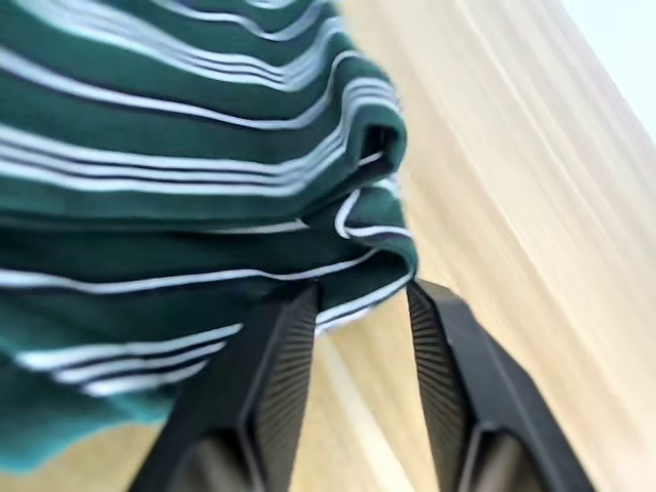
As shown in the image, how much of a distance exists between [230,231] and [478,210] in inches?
5.56

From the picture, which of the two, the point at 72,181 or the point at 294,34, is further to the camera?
the point at 294,34

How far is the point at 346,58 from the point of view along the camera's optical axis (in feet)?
0.407

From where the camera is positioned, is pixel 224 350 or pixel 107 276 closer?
pixel 224 350

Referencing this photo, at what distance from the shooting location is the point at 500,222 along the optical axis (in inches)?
7.31

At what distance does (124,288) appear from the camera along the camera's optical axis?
3.98 inches

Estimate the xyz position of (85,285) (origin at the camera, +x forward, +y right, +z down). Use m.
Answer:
(0.099, -0.079, 0.008)

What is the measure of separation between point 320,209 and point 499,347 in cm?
6.9

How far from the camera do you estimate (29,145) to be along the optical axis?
0.101 metres

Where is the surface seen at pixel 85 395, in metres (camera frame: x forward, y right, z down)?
(0.094, -0.075, 0.040)

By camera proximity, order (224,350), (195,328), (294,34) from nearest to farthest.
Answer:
(224,350) → (195,328) → (294,34)

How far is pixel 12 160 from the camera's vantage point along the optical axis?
0.097m

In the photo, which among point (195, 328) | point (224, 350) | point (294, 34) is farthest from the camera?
point (294, 34)

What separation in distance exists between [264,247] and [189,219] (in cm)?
2.8

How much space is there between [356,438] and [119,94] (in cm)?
15.3

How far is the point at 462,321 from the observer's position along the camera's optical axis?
69 millimetres

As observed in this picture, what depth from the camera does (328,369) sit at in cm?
11.6

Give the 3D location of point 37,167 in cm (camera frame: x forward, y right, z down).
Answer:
(10.0, -9.6, -3.0)

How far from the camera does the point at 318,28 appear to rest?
5.55 inches

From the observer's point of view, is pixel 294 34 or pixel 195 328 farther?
pixel 294 34

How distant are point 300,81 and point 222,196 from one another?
63mm

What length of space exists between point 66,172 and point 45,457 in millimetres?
90

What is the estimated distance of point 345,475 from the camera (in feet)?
0.355
